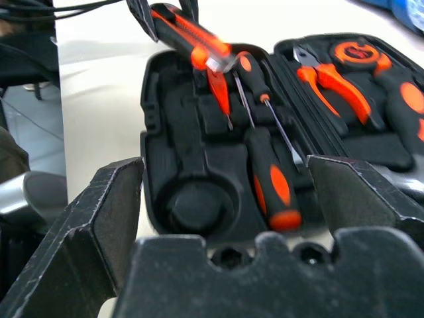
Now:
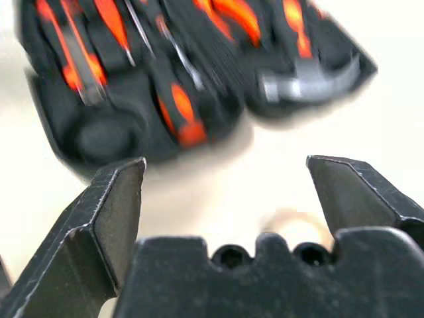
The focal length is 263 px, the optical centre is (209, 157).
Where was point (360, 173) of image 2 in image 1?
on the gripper
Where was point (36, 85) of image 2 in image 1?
[145, 145]
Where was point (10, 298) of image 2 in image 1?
on the gripper
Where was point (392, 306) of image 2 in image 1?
on the gripper
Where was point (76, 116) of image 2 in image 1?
[173, 179]
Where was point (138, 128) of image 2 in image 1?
[229, 201]
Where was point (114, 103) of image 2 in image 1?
[209, 171]
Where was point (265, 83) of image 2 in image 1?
hidden
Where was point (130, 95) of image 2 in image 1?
[227, 165]
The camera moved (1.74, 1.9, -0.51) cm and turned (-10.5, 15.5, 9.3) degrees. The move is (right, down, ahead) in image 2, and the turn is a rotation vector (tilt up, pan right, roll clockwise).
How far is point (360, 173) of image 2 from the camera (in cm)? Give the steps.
Same point in image 1: it moves with the camera, so can't triangulate
Estimated depth ≈ 7.1 cm
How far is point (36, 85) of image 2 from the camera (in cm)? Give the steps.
Same point in image 1: (145, 145)
Lens distortion: small
Without the rotation = (145, 145) rotated by (10.5, -15.5, -9.3) degrees = (54, 110)
Shift in y = 110 − 85 = 25 px
Pixels from centre = 110 − 157 = -47 px
Depth = (focal length × move down − pixels from centre × move ahead) / shift = (263 × 1.9 − (-47) × (-0.51)) / 25 = (499.7 − 23.97) / 25 = 475.73 / 25 = 19.0 cm
